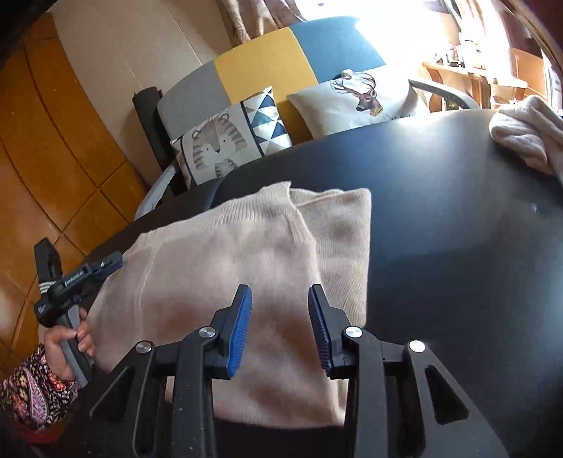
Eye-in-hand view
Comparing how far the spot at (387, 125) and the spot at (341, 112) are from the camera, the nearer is the spot at (387, 125).
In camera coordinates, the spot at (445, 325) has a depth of 124 mm.
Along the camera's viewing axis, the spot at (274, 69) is 708 mm out.
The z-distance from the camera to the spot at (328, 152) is 364 mm.
